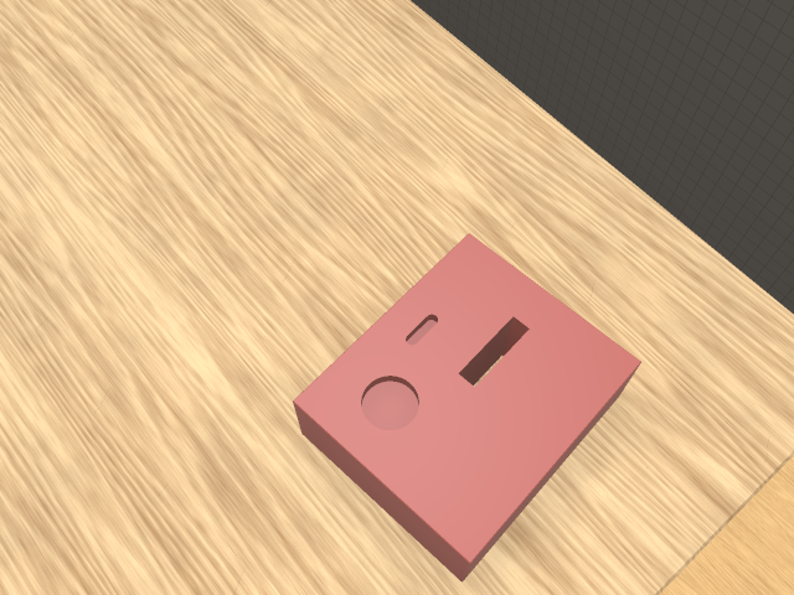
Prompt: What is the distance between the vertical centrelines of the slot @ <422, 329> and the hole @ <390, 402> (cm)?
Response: 5

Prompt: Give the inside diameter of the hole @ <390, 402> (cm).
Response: 3

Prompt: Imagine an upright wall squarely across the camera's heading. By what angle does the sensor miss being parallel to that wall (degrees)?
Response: 61

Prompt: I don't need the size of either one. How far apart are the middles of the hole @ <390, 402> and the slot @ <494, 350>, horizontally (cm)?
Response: 7

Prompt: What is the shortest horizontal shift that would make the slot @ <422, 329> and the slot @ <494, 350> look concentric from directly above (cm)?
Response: 5

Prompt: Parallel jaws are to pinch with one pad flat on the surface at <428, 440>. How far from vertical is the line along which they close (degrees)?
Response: 0

